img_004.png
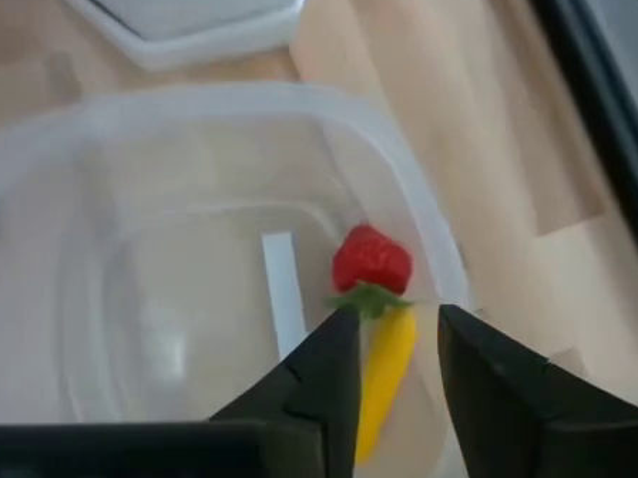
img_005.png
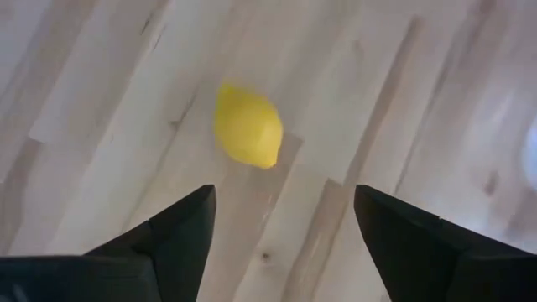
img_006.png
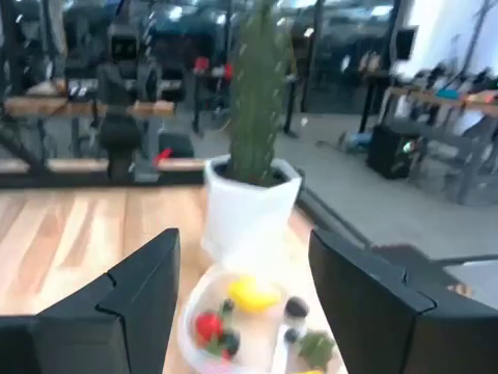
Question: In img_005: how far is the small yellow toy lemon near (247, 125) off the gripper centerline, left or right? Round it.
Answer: Left: 2 cm.

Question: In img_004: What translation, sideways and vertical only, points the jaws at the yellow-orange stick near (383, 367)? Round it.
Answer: Left: 0 cm, then down: 5 cm.

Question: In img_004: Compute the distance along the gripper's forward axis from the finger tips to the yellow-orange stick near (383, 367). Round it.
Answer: Approximately 5 cm.

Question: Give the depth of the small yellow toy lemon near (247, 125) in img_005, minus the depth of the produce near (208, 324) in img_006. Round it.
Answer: -19 cm.

